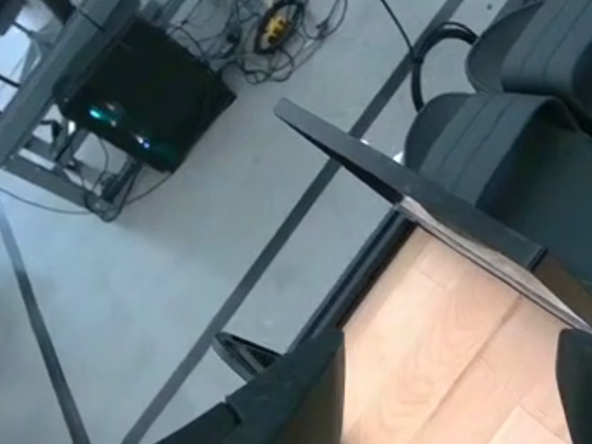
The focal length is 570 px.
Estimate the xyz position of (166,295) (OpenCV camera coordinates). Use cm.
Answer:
(-49.0, 28.8, 230.5)

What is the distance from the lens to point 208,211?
235.8cm

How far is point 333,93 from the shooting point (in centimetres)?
214.6

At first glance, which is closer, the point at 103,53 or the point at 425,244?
the point at 425,244

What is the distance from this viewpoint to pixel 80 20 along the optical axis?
231.7cm

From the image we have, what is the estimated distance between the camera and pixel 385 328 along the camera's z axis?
44.9 centimetres

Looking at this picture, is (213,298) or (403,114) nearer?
(403,114)

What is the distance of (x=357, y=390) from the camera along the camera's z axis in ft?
1.447

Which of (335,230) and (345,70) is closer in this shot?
(335,230)

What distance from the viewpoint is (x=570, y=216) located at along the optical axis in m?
0.304

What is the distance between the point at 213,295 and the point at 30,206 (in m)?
1.885

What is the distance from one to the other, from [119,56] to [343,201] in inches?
42.88

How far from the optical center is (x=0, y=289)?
10.903 ft

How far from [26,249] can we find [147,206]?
1020 mm

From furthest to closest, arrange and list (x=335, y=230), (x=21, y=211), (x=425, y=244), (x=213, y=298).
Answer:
(x=21, y=211) > (x=213, y=298) > (x=335, y=230) > (x=425, y=244)

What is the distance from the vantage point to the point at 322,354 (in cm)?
9.2

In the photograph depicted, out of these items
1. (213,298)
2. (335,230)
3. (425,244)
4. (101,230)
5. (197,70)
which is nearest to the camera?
(425,244)

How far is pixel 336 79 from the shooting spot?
2166 mm

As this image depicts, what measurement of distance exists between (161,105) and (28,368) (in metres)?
1.340

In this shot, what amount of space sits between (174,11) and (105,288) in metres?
1.266

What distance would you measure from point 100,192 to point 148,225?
47.7 centimetres

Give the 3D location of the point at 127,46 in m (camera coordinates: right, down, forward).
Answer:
(-0.616, -0.660, 2.333)

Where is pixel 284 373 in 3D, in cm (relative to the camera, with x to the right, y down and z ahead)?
(-0.2, 2.3, 8.5)
